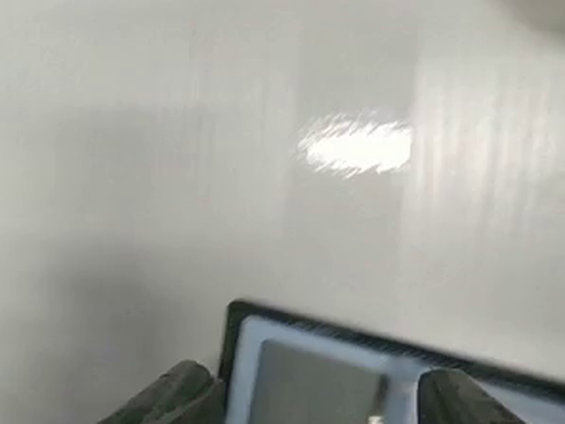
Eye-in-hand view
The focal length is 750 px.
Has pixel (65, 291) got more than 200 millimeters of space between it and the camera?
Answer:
Yes.
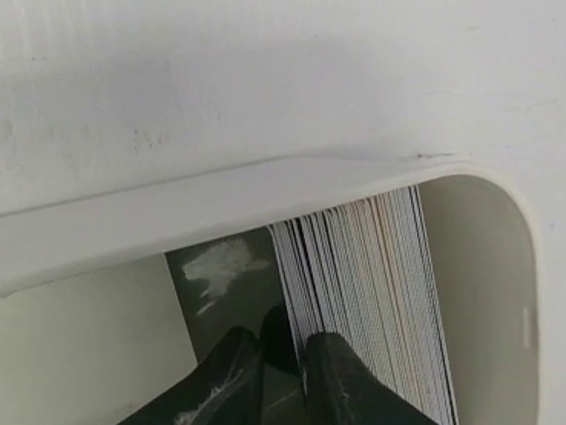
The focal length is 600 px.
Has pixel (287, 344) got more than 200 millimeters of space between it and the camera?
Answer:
No.
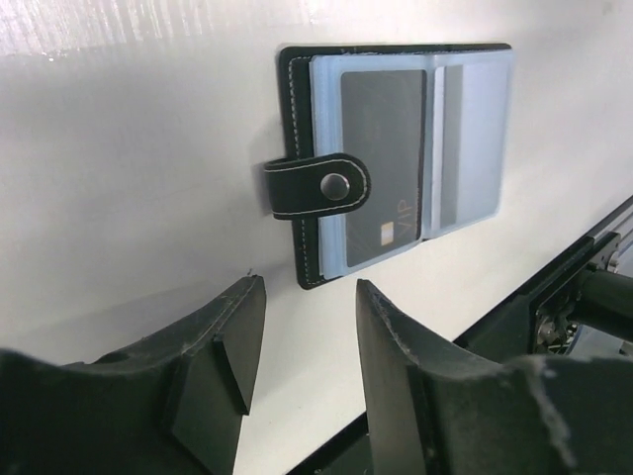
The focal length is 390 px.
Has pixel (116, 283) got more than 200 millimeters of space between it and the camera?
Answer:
No.
